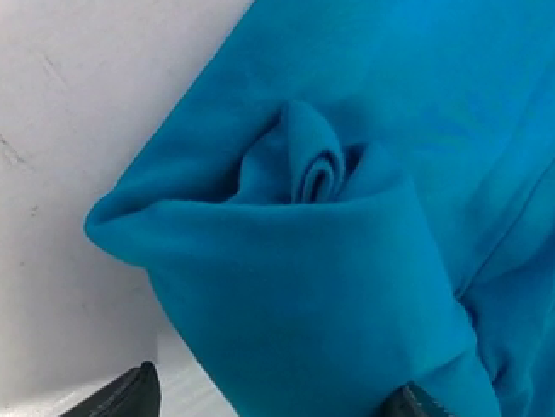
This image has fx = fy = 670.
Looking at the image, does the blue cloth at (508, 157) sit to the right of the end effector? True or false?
True.

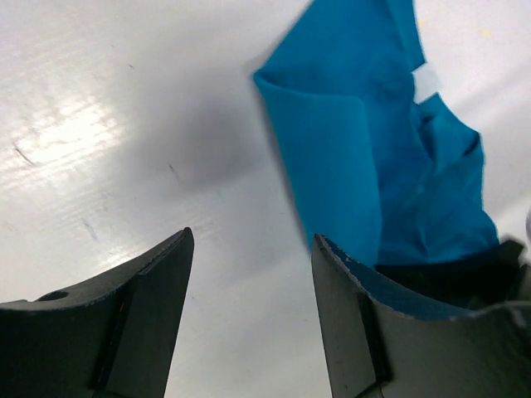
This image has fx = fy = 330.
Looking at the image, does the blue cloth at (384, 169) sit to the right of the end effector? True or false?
True.

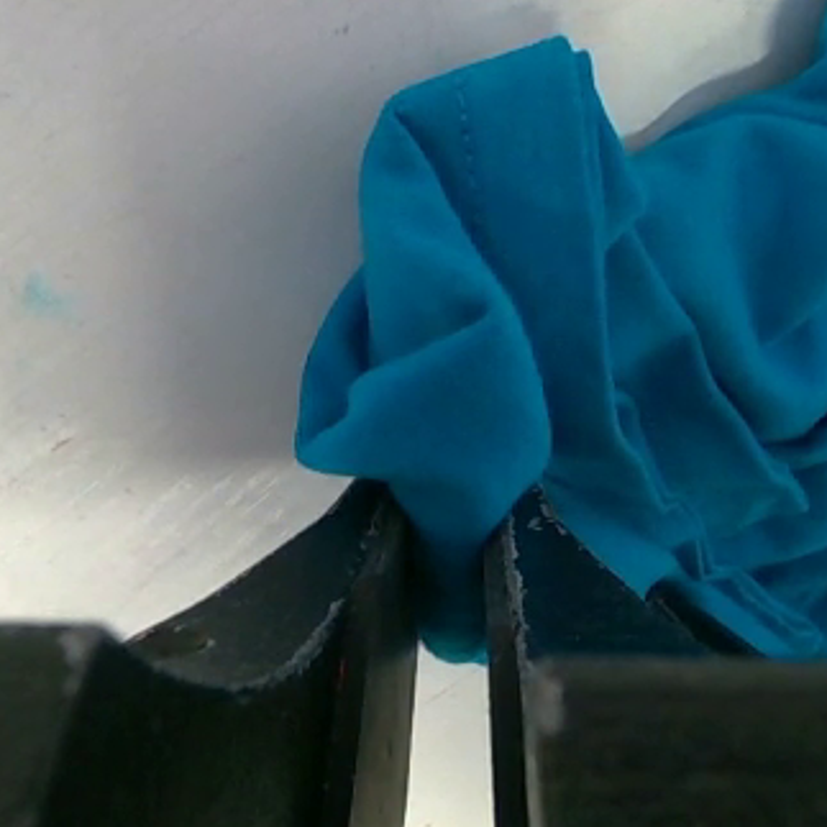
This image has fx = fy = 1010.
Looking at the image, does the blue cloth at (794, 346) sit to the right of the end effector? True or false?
True.

